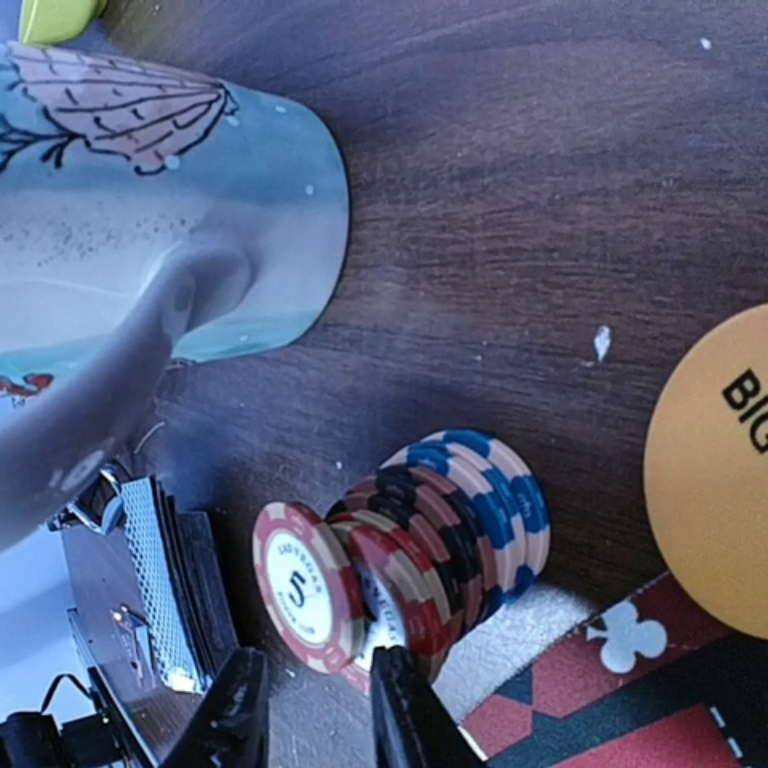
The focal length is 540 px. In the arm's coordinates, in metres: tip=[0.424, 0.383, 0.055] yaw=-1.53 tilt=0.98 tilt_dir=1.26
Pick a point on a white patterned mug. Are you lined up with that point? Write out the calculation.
White patterned mug: at (26, 223)
Going straight down, the gripper lands at: (324, 668)
Error right in the picture ≈ -0.026 m
Error up in the picture ≈ 0.083 m
Picture right, in the arm's axes = (cos(yaw), sin(yaw)) = (cos(-1.53), sin(-1.53)) = (0.041, -0.999)
Picture up, in the arm's axes = (-sin(yaw), cos(yaw)) = (0.999, 0.041)
Move = error right * picture right + error up * picture up = -0.026 * (0.041, -0.999) + 0.083 * (0.999, 0.041) = (0.082, 0.029) m
Goal = tip + move = (0.424, 0.383) + (0.082, 0.029) = (0.506, 0.412) m
Distance to move = sqrt(0.082^2 + 0.029^2) = 0.087 m
Lined up (within 0.02 m)? 0.087 >= 0.02, so no
